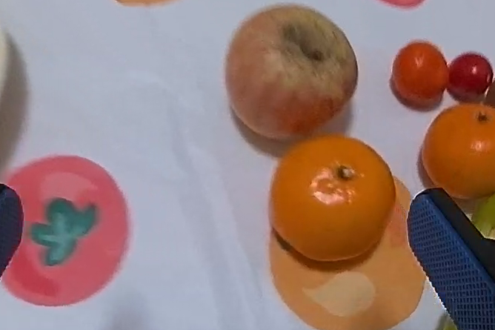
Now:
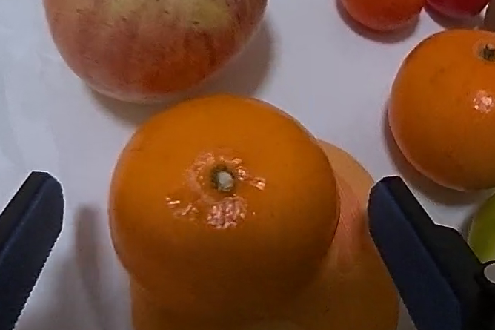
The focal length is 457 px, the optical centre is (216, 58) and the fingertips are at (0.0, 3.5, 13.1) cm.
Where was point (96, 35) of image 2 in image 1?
[273, 98]
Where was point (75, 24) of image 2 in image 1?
[260, 91]
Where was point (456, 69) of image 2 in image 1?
[463, 126]
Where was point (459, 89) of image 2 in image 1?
[463, 138]
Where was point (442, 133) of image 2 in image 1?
[453, 163]
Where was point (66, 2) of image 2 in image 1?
[257, 78]
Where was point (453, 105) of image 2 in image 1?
[459, 147]
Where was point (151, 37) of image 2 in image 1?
[303, 101]
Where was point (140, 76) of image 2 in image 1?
[292, 123]
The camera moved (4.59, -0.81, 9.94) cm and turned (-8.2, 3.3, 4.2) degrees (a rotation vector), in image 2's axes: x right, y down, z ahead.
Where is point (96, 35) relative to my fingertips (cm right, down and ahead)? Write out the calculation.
In image 1: (273, 98)
Lens distortion: small
Without the rotation = (273, 98) rotated by (8.2, -3.3, -4.2) degrees = (247, 29)
Shift in x = 247 - 96 = 151 px
Pixels from centre = 247 - 216 = 31 px
Depth = (focal length * move right - pixels from centre * move ahead) / shift = (457 * 4.59 - 31 * 9.94) / 151 = (2097.63 - 308.14) / 151 = 1789.49 / 151 = 11.9 cm
Right of the camera = (x - centre x) * depth / focal length = (96 - 216) * 11.9 / 457 = -3.1 cm
Down from the camera = (y - centre y) * depth / focal length = (35 - 58) * 11.9 / 457 = -0.6 cm
From the fingertips = (right, down, depth) - fingertips = (-3.1, -0.6, 11.9) - (0.0, 3.5, 13.1) = (-3.1, -4.1, -1.2) cm
Would the fingertips close on that exact spot? no
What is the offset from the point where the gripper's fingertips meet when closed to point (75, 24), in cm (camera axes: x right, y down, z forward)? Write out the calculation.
In image 1: (260, 91)
Lens distortion: small
Without the rotation = (260, 91) rotated by (8.2, -3.3, -4.2) degrees = (233, 23)
Shift in x = 233 - 75 = 158 px
Pixels from centre = 233 - 216 = 17 px
Depth = (focal length * move right - pixels from centre * move ahead) / shift = (457 * 4.59 - 17 * 9.94) / 158 = (2097.63 - 168.98) / 158 = 1928.65 / 158 = 12.2 cm
Right of the camera ~ -3.9 cm
Down from the camera ~ -1.0 cm
From the fingertips = (right, down, depth) - fingertips = (-3.9, -1.0, 12.2) - (0.0, 3.5, 13.1) = (-3.9, -4.5, -0.9) cm
Would the fingertips close on that exact spot? no
